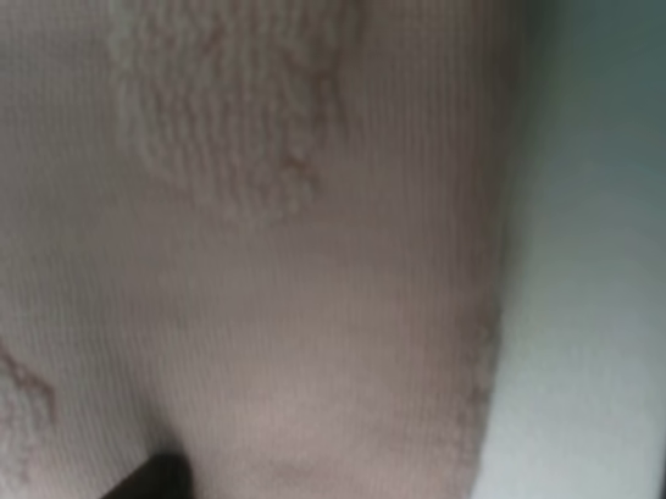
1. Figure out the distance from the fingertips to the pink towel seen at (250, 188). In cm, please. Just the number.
5.6
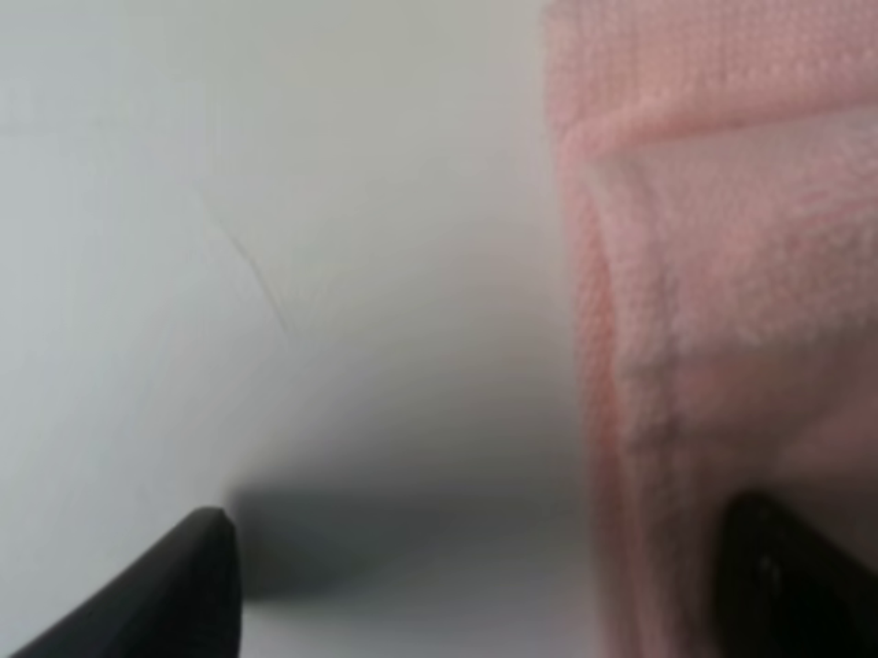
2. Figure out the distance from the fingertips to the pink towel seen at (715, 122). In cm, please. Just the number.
6.7
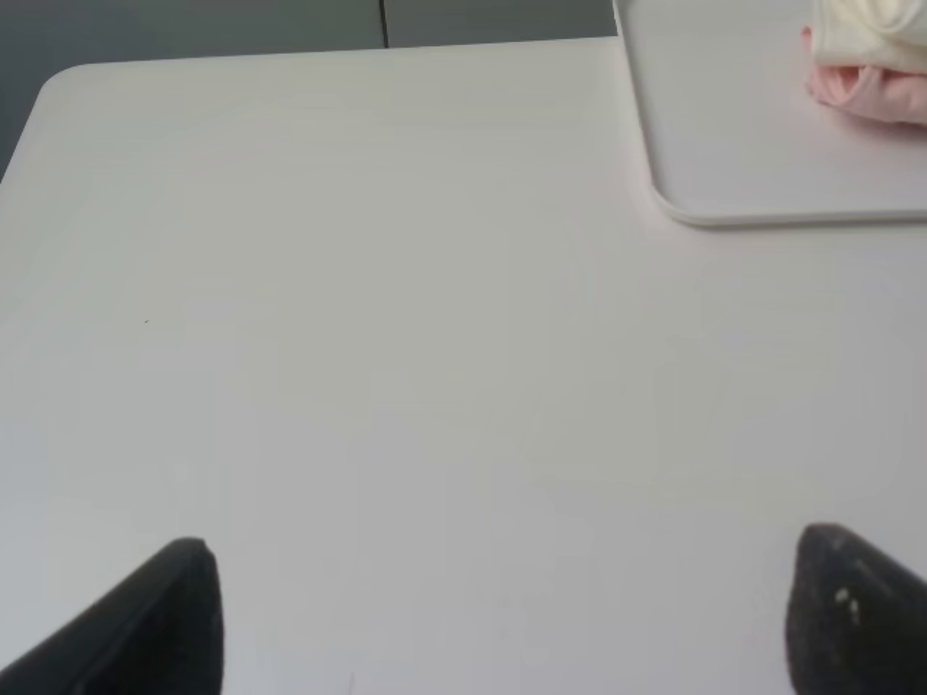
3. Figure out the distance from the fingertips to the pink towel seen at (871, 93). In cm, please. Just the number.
44.2
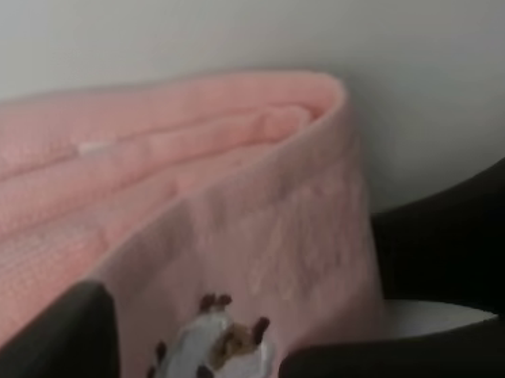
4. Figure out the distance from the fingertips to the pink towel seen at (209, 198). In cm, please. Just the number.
6.0
